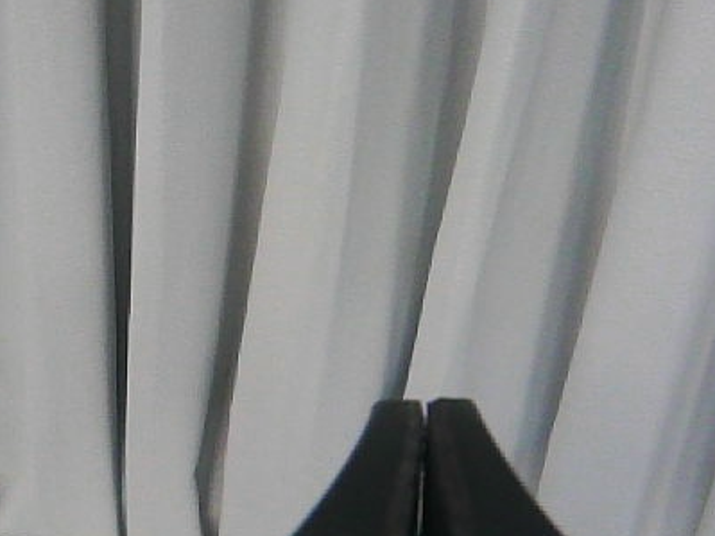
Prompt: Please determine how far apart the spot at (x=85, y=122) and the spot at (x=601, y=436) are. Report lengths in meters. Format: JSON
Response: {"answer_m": 0.424}

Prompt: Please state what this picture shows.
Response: The picture shows a pale grey or white surface with vertical folds, with two dark gripper fingers visible at the bottom edge.

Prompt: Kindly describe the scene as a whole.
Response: A pale, folded surface resembling drapery or vertical panels fills nearly the entire view, with darker shadows running between its folds. Two dark gripper fingers rise from the bottom edge, side by side with a narrow gap between them. No other distinct objects are plainly visible.

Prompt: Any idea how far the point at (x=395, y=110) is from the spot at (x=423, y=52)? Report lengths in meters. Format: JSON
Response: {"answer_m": 0.041}

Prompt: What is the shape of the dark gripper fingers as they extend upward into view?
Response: Tapered, narrowing towards the top.

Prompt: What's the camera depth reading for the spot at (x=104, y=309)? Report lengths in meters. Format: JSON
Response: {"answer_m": 0.689}

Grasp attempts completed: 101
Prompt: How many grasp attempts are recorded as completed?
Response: A total of 101 grasp attempts are recorded as completed.

